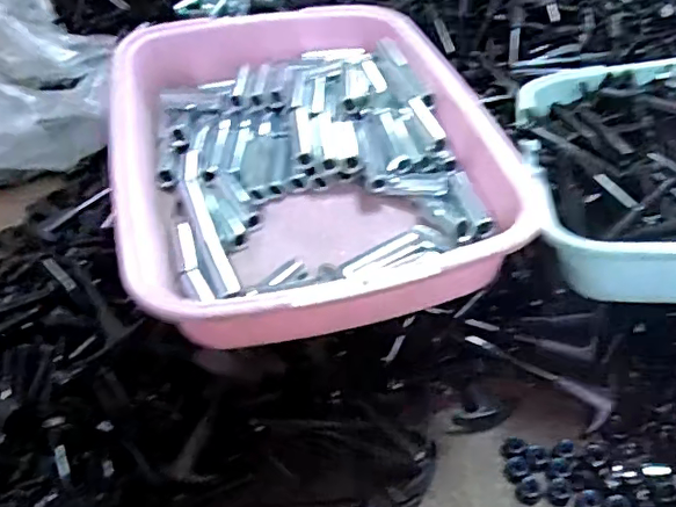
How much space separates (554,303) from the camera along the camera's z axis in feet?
1.552

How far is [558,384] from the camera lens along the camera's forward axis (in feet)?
1.572

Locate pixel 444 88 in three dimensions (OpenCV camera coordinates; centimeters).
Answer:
(7.7, -11.9, 47.1)

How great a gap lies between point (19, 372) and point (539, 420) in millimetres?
385

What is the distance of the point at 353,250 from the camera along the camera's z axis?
42.5 centimetres

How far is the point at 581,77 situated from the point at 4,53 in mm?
801

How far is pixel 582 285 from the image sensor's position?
437 mm

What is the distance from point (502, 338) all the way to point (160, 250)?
26.7 centimetres

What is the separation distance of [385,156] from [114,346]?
0.778 ft

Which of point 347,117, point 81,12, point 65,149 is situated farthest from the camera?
point 81,12

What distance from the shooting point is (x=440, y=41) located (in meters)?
0.922

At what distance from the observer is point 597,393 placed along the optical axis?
1.547ft

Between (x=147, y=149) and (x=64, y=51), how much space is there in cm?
69.3

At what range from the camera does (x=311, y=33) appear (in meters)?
0.556

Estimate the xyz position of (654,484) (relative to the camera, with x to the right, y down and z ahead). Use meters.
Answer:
(0.204, 0.149, 0.415)

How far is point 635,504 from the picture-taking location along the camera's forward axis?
40.9 cm

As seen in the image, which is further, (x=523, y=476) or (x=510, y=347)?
(x=510, y=347)

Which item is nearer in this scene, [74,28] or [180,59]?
[180,59]

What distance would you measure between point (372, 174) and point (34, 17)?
91.2 cm

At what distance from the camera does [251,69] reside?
0.551 metres

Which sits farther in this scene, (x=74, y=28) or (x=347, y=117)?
(x=74, y=28)

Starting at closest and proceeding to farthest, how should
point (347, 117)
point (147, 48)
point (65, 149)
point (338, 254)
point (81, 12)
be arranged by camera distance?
point (338, 254)
point (347, 117)
point (147, 48)
point (65, 149)
point (81, 12)

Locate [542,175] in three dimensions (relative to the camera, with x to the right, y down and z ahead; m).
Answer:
(0.151, -0.058, 0.482)
